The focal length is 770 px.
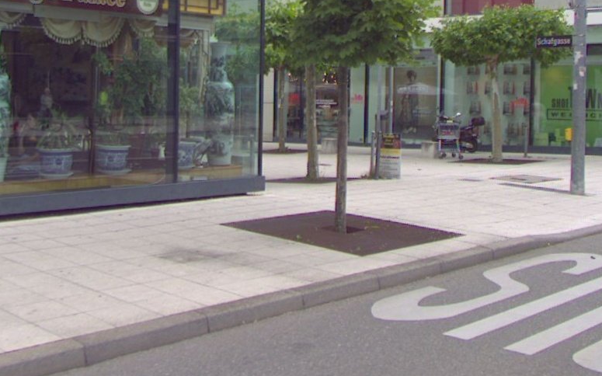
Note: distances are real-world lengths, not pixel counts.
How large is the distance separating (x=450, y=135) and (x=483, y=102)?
4.40 meters

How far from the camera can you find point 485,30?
20.4 metres

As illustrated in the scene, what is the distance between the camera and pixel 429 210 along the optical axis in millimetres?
10630

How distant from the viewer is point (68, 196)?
8955 mm

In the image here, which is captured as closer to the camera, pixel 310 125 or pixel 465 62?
pixel 465 62

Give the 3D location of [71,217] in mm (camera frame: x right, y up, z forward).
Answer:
(-2659, -350, 8738)

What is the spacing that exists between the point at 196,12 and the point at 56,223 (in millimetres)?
4098

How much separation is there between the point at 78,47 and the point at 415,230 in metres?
5.87

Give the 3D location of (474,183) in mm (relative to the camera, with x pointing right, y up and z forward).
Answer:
(2954, 111, 14145)

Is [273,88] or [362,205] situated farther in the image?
[273,88]

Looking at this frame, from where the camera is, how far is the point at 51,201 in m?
8.78

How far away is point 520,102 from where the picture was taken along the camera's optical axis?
993 inches

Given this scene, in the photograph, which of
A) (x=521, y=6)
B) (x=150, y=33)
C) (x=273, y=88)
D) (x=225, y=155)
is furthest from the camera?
(x=273, y=88)

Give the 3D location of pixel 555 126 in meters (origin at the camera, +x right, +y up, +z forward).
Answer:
(7.74, 1.91, 25.39)

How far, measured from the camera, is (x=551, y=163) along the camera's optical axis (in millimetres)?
19307

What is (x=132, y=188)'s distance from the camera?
970cm

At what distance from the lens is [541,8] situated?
20563 millimetres

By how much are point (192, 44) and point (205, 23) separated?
37 cm

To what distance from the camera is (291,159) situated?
21191 millimetres

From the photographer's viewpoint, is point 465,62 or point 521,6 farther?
point 465,62

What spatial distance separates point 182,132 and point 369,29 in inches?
195

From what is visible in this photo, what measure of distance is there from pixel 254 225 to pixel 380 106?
21.1m

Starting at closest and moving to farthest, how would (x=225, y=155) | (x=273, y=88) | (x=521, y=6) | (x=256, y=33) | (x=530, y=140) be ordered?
(x=225, y=155)
(x=256, y=33)
(x=521, y=6)
(x=530, y=140)
(x=273, y=88)
